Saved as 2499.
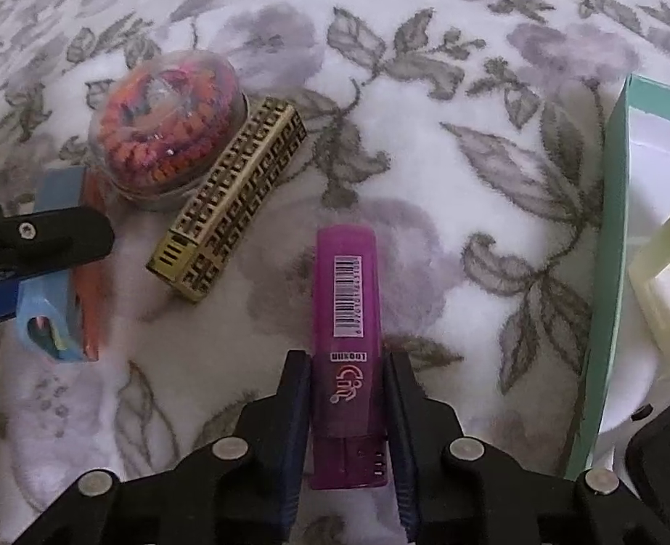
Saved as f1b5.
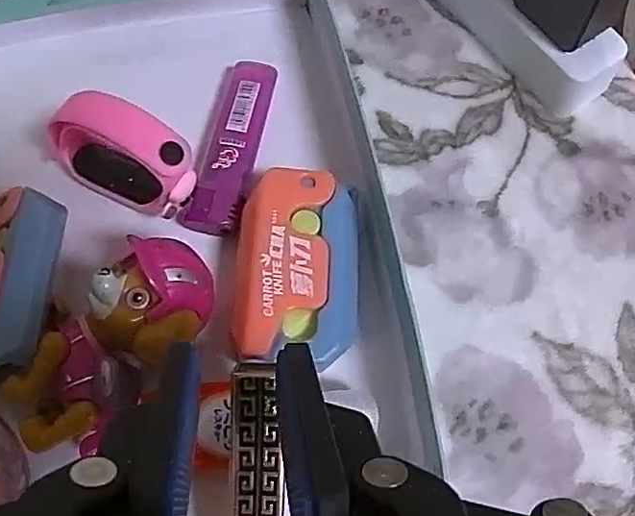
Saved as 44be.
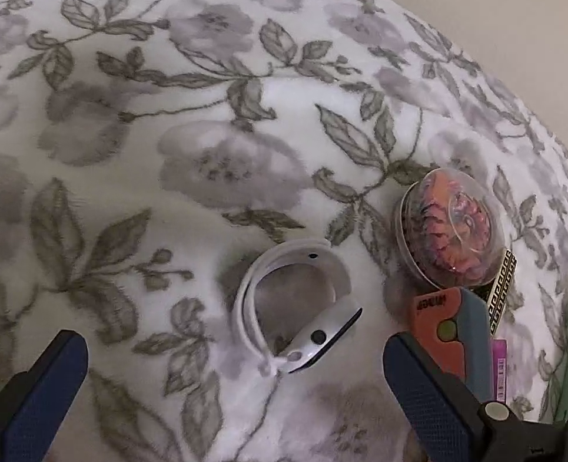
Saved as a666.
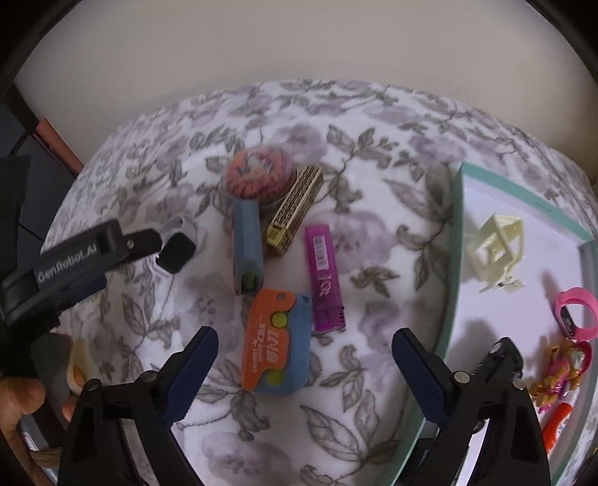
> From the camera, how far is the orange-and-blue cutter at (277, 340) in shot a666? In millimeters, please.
138mm
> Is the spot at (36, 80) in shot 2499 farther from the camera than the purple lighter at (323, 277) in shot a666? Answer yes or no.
Yes
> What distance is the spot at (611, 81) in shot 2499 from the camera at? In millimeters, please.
166mm
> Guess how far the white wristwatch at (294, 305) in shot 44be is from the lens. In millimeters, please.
166mm
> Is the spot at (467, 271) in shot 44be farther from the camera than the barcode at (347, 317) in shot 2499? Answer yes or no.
Yes
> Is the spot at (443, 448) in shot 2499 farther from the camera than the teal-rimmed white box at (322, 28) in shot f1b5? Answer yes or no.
No
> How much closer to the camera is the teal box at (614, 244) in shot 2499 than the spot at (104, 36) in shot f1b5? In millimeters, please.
143mm
